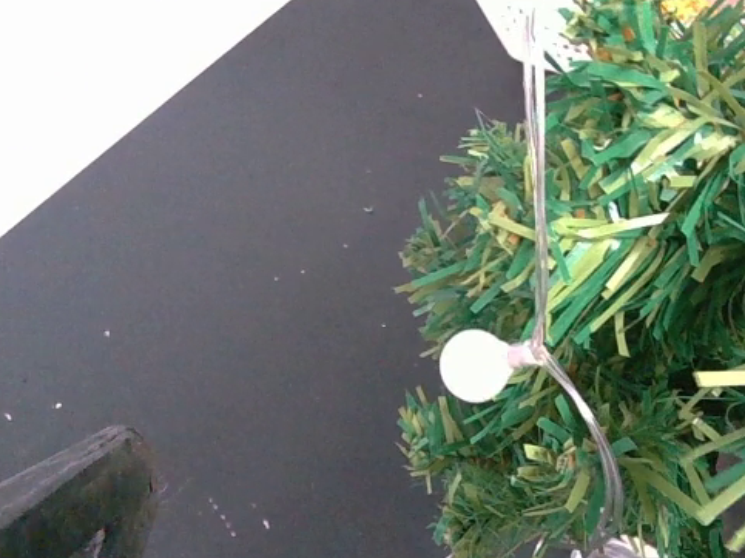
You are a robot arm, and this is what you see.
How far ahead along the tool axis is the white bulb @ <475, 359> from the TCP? 29 mm ahead.
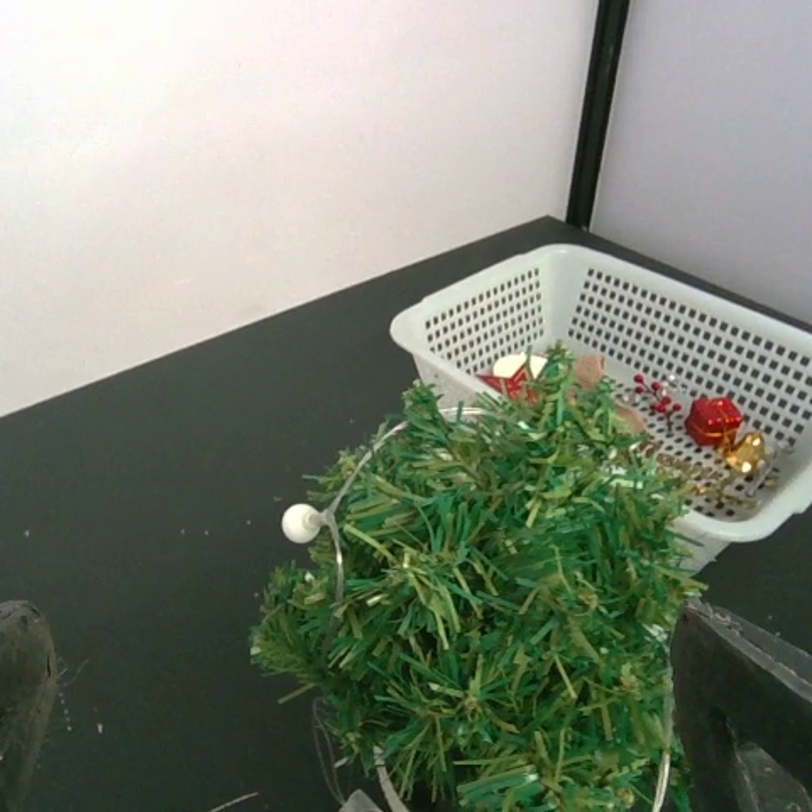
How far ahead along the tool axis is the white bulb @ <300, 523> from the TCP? 147 mm ahead.
